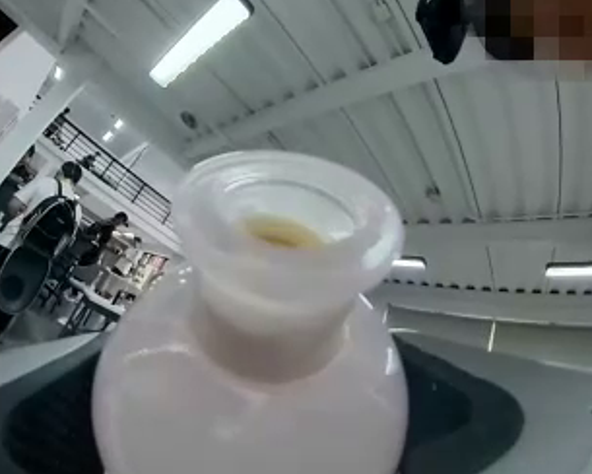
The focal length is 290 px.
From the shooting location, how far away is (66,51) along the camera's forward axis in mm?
1998

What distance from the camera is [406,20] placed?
1.357m

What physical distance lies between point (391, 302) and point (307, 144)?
3551 millimetres

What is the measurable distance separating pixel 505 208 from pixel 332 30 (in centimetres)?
218.0

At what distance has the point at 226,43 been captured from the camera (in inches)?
72.02

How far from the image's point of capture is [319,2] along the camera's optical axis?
1.398m

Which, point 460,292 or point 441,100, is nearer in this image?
point 441,100

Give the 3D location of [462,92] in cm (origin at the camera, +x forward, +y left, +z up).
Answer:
(165.3, -109.6, 87.5)

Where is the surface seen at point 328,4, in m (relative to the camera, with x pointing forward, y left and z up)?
(1.395, -0.242, 1.320)

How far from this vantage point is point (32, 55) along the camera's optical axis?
7.111ft

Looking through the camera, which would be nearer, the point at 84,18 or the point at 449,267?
the point at 84,18

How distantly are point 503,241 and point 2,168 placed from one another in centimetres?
468.7

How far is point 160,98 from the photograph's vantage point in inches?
103.50

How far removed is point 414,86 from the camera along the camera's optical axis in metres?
1.734

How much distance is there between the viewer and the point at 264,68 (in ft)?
6.461

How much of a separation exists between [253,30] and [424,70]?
1.142 metres
